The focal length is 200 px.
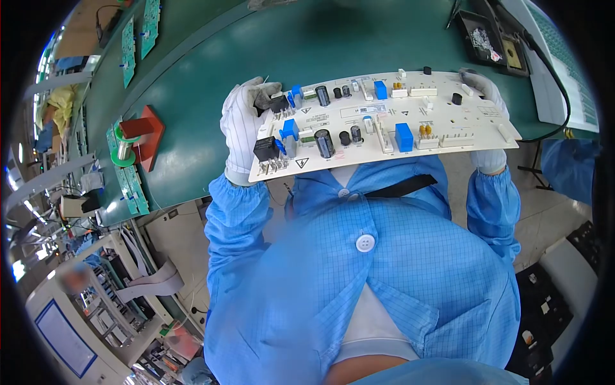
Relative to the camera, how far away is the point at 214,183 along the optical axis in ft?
0.94

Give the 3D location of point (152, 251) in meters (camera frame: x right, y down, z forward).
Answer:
(-0.785, 0.257, 0.742)

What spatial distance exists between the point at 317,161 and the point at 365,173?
0.20m

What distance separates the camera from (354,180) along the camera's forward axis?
0.34m

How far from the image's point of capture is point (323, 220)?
22.9cm

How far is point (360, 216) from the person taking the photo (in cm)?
21.8

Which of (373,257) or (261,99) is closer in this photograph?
(373,257)

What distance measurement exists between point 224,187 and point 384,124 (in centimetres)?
22.6

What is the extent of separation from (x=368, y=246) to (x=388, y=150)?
0.10m

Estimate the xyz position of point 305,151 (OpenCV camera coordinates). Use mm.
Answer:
(-3, -43, 173)

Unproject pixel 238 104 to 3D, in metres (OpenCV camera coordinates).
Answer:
(-0.086, -0.117, 0.213)

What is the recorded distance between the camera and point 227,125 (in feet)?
0.73

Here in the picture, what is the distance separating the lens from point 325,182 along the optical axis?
0.37 m

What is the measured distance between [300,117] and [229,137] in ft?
0.32

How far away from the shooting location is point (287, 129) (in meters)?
0.17

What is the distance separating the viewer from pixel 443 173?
15.21 inches

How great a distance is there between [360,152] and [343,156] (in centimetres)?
1.5

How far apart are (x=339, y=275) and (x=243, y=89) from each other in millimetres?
242

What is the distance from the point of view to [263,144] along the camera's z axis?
6.78 inches
